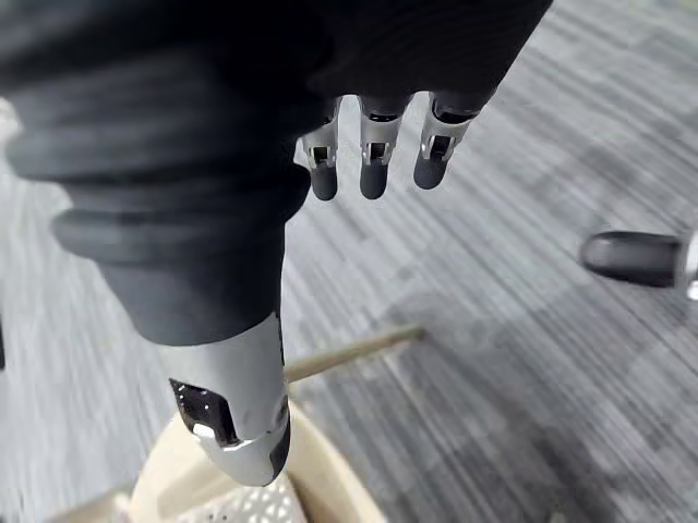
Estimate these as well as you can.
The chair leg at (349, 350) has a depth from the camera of 64.7 cm.
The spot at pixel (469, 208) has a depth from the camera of 61.4 cm.
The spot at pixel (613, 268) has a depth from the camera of 48.1 cm.
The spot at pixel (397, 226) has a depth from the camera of 69.1 cm.
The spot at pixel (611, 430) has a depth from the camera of 46.5 cm.
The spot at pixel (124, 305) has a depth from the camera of 6.2 cm.
